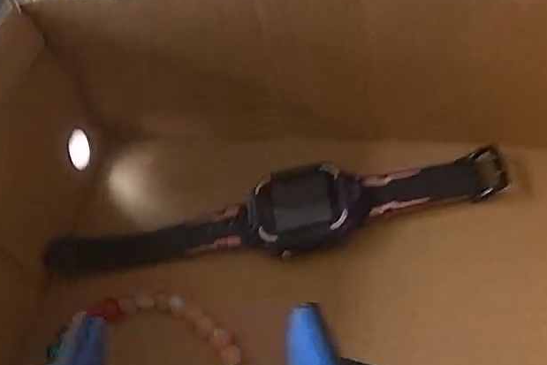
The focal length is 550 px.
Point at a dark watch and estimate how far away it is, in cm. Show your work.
Location: (293, 208)
Opposite edges: (267, 177), (285, 257)
Span in pixels = √((285 - 267)² + (257 - 177)²) = 82 px
Real span ≈ 4.1 cm
Distance from the camera = focal length · real span / span in pixels = 550 · 4.1 / 82 = 27.5 cm
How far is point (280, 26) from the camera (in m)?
0.238
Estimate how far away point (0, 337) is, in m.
0.265
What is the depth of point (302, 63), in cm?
25.1
